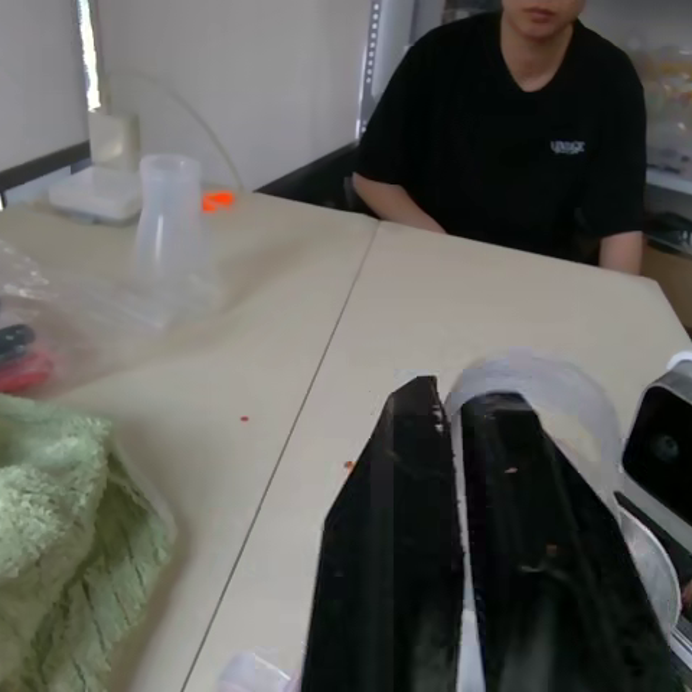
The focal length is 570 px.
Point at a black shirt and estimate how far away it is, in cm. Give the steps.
Pixel: (516, 169)
Edges: (371, 121), (645, 146)
Span in the image = √((645 - 371)² + (146 - 121)²) = 275 px
Actual span ≈ 47.3 cm
Distance from the camera = focal length × actual span / span in the image = 570 × 47.3 / 275 = 98.0 cm
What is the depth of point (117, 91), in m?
1.007
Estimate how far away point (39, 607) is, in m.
0.250
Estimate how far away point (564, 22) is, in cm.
85.8
